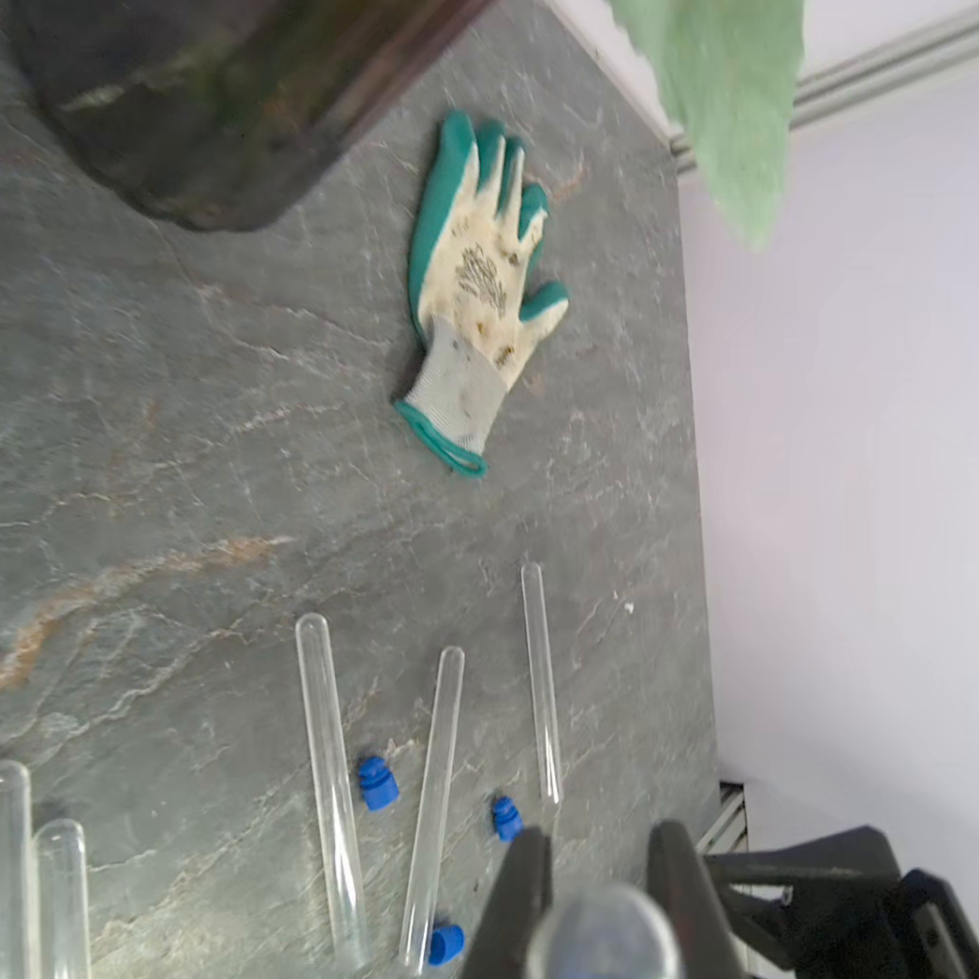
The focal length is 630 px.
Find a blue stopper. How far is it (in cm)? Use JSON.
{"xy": [378, 781], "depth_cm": 29.9}
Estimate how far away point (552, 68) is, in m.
0.510
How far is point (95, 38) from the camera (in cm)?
20.2
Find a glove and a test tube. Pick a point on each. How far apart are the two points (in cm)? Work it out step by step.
Glove: pixel (477, 236), depth: about 38.8 cm
Test tube: pixel (309, 634), depth: about 28.1 cm
Difference in the image plane: about 21.7 cm
Depth difference = 38.8 - 28.1 = 10.7 cm
Straight-line distance = sqrt(difference in the image plane^2 + depth difference^2) = sqrt(21.7^2 + 10.7^2) = 24.2 cm
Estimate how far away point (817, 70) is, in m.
0.669
